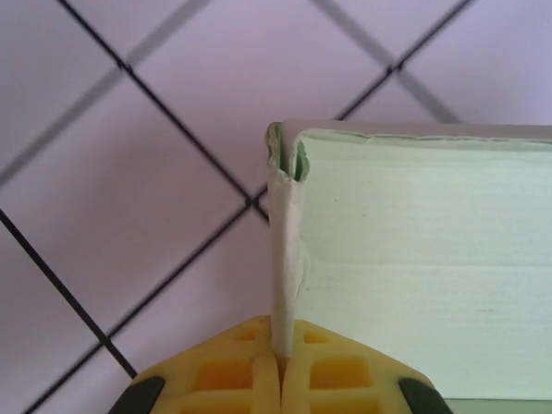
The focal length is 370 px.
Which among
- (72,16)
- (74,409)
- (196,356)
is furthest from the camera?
(72,16)

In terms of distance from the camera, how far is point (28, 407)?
0.177 meters

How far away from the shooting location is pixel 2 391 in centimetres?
17.8

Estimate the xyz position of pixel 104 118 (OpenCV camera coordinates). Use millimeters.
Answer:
(-90, -47, 191)

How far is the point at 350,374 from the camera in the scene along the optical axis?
2.82 inches

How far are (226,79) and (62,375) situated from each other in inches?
6.70

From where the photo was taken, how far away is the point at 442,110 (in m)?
0.185

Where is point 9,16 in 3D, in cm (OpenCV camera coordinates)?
(-14.7, -10.6, 19.8)

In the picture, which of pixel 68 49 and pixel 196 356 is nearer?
pixel 196 356

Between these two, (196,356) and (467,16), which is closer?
(196,356)

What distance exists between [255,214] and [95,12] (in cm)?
14.3

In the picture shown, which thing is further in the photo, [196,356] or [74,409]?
[74,409]

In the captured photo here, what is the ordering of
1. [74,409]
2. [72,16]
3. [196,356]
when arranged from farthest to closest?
[72,16]
[74,409]
[196,356]

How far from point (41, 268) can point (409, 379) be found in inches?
7.34

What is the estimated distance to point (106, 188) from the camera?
0.613 ft

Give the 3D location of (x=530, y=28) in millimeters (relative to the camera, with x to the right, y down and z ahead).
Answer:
(131, -92, 188)

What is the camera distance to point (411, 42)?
0.189m

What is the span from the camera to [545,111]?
183 mm

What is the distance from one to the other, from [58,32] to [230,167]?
0.123 metres

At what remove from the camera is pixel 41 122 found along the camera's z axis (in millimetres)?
192

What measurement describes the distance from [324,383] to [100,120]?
6.93 inches

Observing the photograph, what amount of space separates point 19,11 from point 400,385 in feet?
0.833

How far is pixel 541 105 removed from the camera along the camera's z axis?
0.601ft
